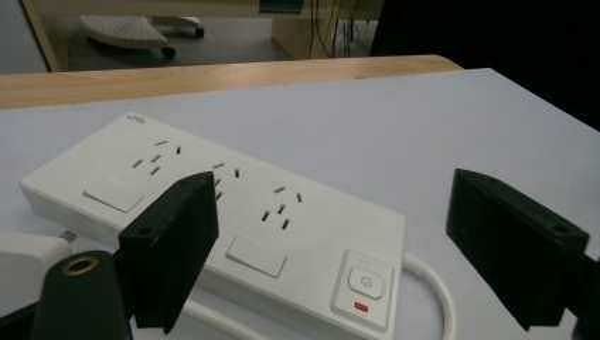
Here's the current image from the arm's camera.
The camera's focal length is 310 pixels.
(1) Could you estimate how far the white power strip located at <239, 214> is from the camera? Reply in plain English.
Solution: It's 7.0 in away.
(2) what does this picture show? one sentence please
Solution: a white power strip lies on a pale tabletop between the two dark jaws of a gripper, with part of a room visible behind it.
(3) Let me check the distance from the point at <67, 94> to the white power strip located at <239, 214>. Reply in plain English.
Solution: About 9.6 in apart.
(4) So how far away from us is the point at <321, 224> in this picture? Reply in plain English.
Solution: Around 7.2 in.
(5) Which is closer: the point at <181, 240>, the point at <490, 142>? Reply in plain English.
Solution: Pretty sure it's the point at <181, 240>.
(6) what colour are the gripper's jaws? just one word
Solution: black
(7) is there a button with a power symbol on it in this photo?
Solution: yes, there is
